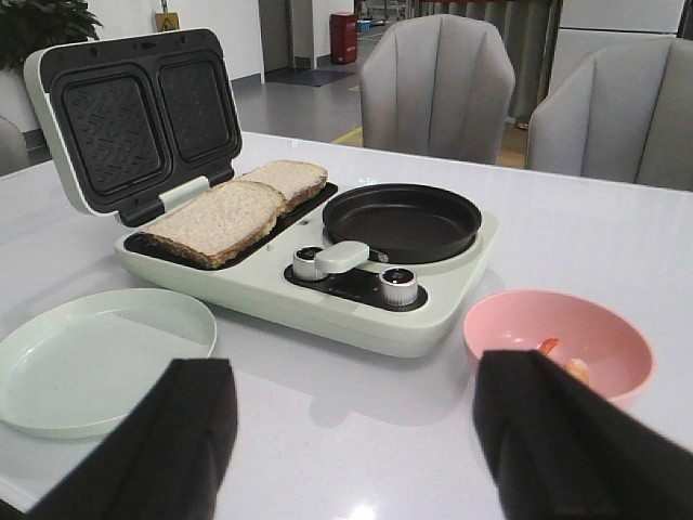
[request] Depth estimate for pixel (355, 197), please. Round it. Write numbers in words.
[reply] sixty-one centimetres
[request] How far away does pixel (337, 436) sit from the point where this was shot? Round it. Write numbers in words.
[reply] forty centimetres
[request] Need the farther of pixel (668, 147) and pixel (486, 31) from the camera.
[reply] pixel (486, 31)
